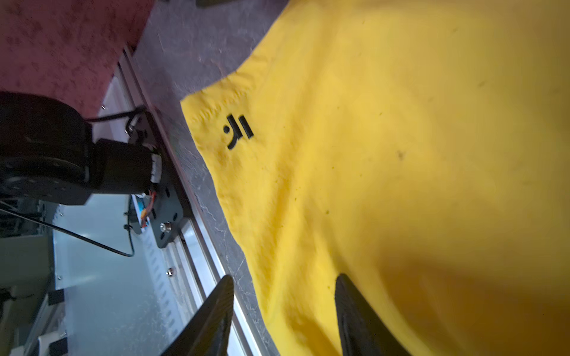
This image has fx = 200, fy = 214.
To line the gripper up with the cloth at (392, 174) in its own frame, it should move 6.9 cm right and 3.2 cm up.
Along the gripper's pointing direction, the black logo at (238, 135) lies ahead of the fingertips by 11.6 cm.
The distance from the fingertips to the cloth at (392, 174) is 8.9 cm.
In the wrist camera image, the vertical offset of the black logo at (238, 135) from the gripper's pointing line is 3.4 cm up.
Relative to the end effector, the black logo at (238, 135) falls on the left.
